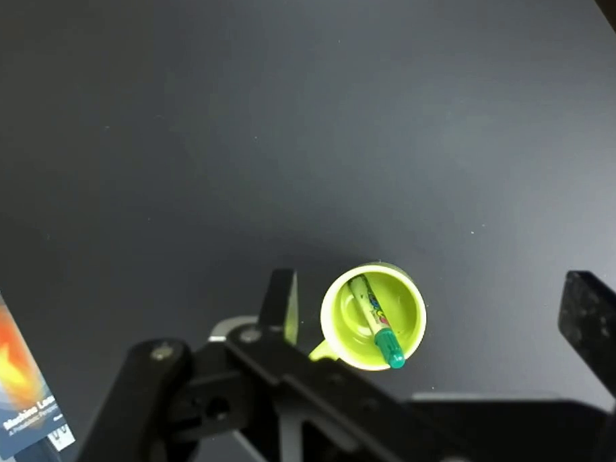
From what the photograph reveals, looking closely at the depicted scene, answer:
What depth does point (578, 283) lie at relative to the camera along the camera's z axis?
5.68 inches

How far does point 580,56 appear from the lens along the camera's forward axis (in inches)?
18.30

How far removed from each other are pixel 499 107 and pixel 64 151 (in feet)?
1.529

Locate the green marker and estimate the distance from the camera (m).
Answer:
(379, 322), 0.417 m

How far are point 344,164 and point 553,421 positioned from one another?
43.1 cm

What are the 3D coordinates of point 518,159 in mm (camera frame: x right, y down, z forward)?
(207, -70, 474)

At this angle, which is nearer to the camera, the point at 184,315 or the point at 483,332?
the point at 483,332

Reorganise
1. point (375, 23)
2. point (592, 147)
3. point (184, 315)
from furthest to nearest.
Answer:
point (184, 315) → point (375, 23) → point (592, 147)

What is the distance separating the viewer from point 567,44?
1.532 feet

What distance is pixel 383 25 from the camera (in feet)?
1.640

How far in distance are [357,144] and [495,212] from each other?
0.503 ft

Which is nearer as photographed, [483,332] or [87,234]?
[483,332]

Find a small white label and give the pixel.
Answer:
[62, 437]

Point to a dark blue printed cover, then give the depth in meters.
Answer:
(1, 383), 0.830 meters

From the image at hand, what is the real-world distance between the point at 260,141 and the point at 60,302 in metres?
0.284

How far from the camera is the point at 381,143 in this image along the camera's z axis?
49.9 cm

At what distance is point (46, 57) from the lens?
22.38 inches

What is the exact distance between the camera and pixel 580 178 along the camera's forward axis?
46.3 centimetres

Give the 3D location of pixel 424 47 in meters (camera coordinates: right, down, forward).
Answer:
(0.118, -0.185, 0.492)

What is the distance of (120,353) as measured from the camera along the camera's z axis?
54.7 centimetres
